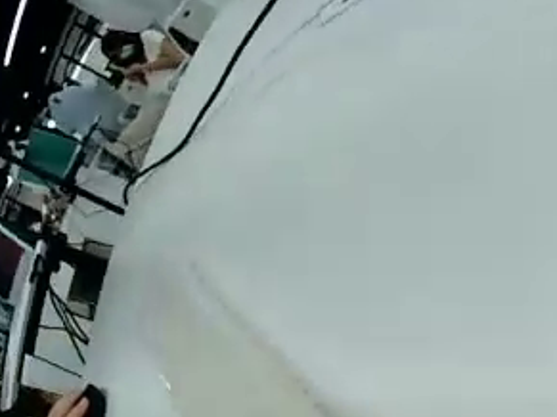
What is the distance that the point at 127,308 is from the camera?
0.401 meters

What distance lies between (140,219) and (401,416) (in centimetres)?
43.8

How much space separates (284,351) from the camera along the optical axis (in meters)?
0.192

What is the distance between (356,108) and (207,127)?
0.249 meters

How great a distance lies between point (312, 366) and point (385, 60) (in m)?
0.194

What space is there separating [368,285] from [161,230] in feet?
0.955

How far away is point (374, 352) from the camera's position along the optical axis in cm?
15.2

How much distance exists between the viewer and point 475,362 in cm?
11.9

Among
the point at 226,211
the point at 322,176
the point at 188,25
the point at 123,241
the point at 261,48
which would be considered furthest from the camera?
the point at 188,25

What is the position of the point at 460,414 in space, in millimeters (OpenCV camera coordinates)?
(60, 68, 113)

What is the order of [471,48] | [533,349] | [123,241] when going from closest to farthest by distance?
[533,349], [471,48], [123,241]

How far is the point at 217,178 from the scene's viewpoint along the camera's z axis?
35.7 centimetres

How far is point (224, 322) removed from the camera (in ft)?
0.797

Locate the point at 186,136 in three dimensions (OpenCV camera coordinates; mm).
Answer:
(-116, -92, 496)

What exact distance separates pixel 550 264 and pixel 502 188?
0.040 metres

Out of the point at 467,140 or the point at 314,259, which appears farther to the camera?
the point at 314,259

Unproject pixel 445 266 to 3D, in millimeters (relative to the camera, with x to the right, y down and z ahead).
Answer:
(65, 22, 147)

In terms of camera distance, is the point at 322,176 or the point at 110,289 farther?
the point at 110,289

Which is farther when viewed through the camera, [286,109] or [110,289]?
[110,289]

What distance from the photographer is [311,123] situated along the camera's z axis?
0.279 m

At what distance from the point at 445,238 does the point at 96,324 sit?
46.6 centimetres

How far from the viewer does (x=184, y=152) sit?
47.8 cm

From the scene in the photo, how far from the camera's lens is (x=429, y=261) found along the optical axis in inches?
6.07
